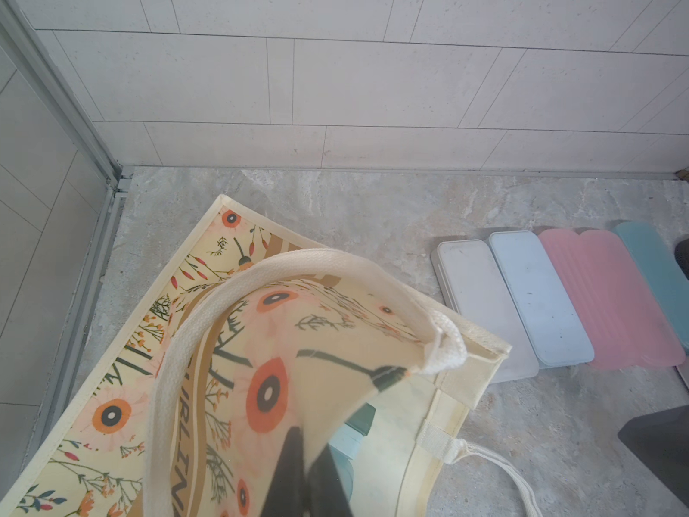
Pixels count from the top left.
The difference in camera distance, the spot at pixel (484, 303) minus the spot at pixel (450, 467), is 4 in.
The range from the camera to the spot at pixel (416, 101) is 19 in.
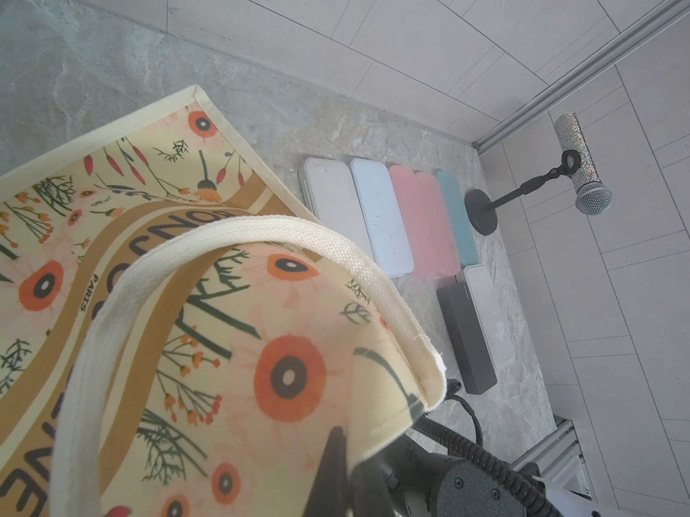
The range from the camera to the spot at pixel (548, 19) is 21 in.
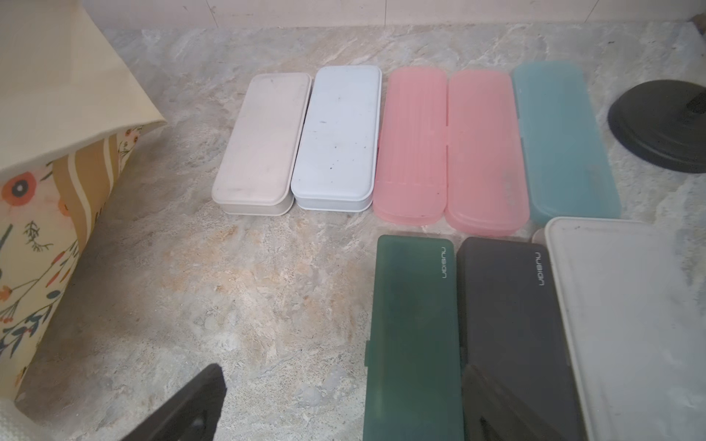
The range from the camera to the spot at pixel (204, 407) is 3 in.
